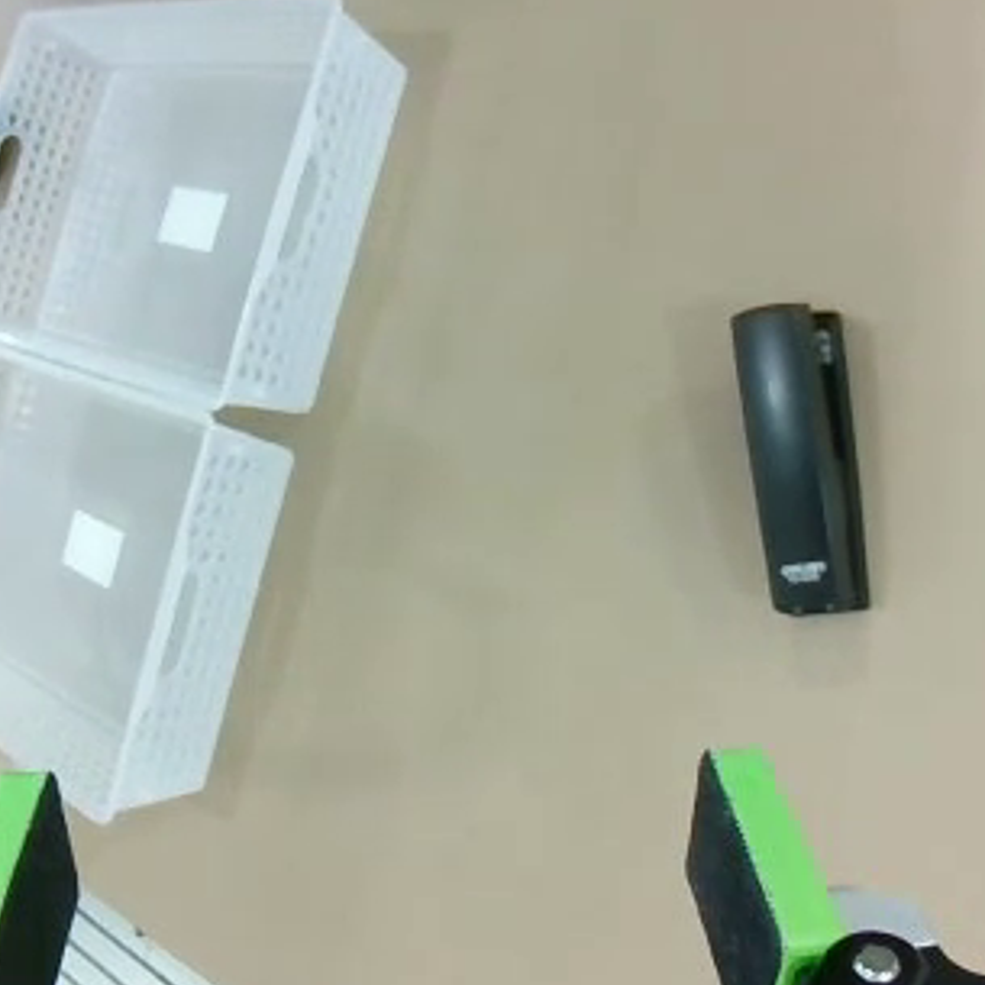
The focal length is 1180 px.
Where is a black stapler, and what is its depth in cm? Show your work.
Pixel: (789, 343)
Endpoints: (784, 303), (822, 611)
Size in the image = sqrt((822 - 784)^2 + (611 - 303)^2) = 310 px
Actual size: about 11.4 cm
Distance from the camera = focal length * actual size / size in the image = 1180 * 11.4 / 310 = 43.4 cm
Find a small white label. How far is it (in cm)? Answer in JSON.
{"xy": [192, 214], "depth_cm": 69.0}
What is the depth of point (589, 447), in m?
0.509
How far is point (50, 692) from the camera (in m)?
0.698
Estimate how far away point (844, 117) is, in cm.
45.5
